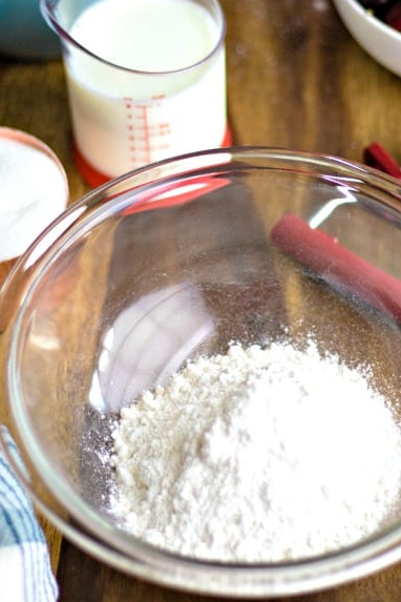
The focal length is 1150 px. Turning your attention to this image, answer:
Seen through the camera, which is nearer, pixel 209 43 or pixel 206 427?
pixel 206 427

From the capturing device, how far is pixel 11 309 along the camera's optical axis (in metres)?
0.69

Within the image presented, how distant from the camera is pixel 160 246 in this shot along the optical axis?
0.78 metres

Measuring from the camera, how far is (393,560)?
1.90 feet

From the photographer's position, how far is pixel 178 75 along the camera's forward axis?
0.79 m

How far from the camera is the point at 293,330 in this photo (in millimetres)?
774

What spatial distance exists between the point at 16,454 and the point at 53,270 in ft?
0.48

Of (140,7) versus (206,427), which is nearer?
(206,427)

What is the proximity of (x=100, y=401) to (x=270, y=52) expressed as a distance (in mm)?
371

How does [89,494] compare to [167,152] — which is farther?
[167,152]

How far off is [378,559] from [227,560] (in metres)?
0.09

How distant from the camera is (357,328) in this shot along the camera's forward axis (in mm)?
761

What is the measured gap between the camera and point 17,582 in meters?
0.63

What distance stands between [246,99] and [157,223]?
0.21 meters

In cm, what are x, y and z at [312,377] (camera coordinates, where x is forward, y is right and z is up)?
(72, 7, -5)

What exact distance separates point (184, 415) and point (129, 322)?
94mm

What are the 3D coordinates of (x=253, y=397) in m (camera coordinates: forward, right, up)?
(0.68, 0.03, -0.06)

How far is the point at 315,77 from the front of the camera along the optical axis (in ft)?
3.09

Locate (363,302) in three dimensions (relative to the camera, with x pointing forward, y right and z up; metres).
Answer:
(0.77, 0.11, 0.00)

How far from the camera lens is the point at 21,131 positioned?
86 centimetres

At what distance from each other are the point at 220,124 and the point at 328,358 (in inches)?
8.5
